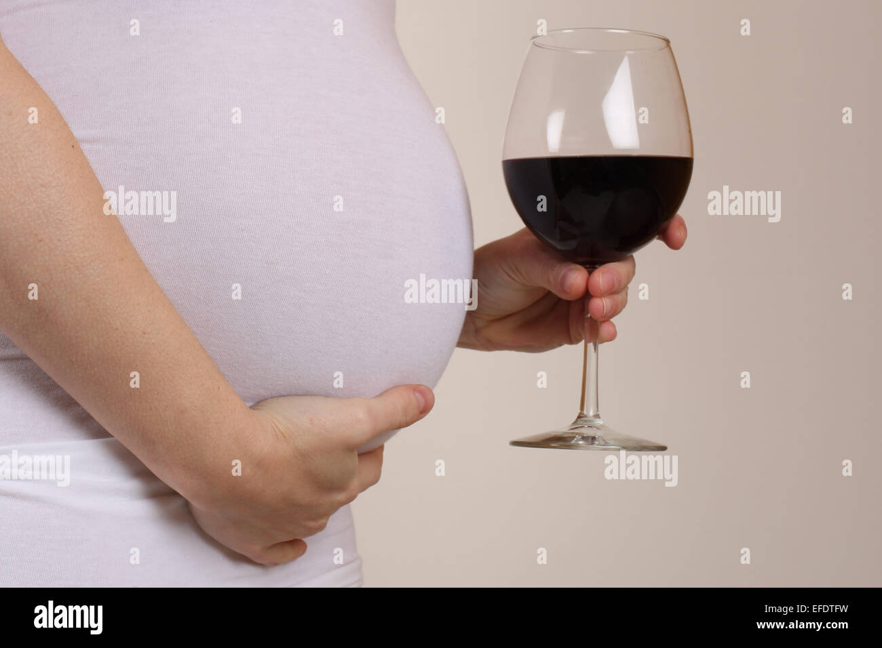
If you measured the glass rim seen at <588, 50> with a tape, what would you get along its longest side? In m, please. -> 0.073
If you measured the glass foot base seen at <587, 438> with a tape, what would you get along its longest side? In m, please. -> 0.080
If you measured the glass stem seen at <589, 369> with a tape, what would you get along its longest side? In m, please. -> 0.080
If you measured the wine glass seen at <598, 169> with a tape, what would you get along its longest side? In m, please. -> 0.217
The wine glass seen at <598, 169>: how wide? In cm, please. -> 9.7
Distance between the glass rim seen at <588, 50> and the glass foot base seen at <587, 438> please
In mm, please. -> 199
